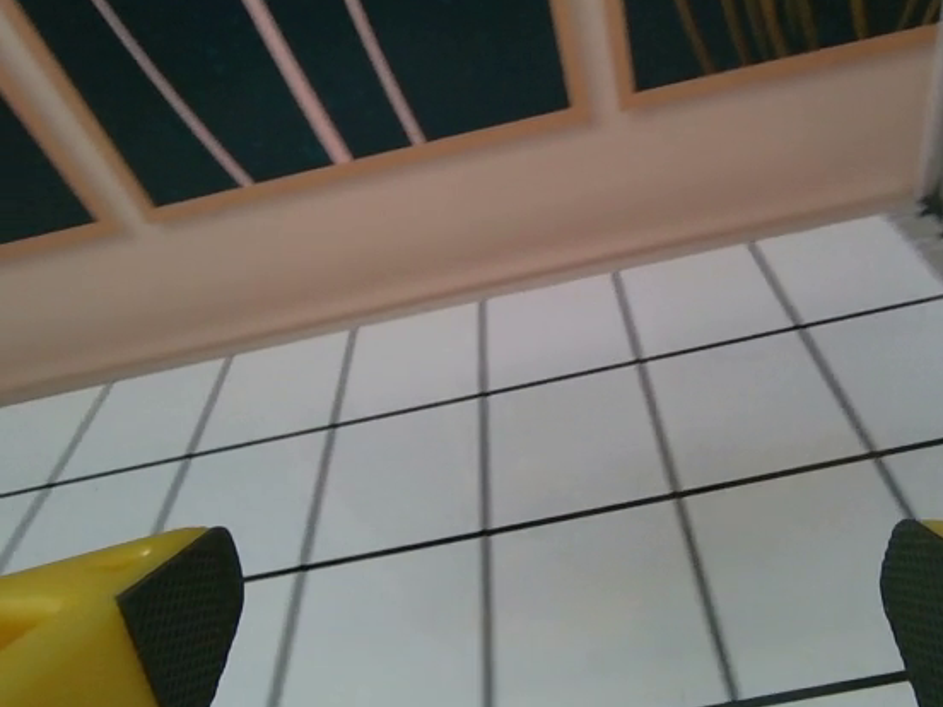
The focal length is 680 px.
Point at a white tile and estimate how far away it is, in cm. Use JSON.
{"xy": [602, 631], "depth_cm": 29.7}
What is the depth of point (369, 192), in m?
0.486
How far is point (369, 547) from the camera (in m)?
0.355
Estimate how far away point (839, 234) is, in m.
0.476
